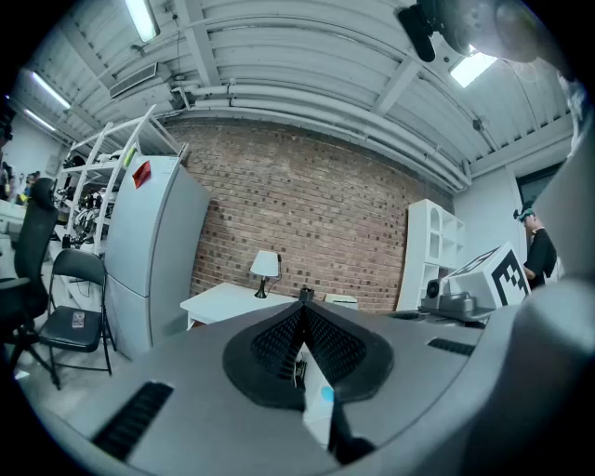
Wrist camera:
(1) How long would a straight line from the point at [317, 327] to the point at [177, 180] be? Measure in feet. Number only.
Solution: 3.4
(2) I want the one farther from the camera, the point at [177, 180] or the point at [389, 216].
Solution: point at [389, 216]
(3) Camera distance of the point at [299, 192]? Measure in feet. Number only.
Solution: 4.3
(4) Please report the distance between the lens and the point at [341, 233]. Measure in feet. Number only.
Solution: 4.4
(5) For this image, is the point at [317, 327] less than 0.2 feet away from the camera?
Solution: No.
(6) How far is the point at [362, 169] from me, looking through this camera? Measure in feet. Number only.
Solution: 4.7
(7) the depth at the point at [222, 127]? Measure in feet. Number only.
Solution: 4.2
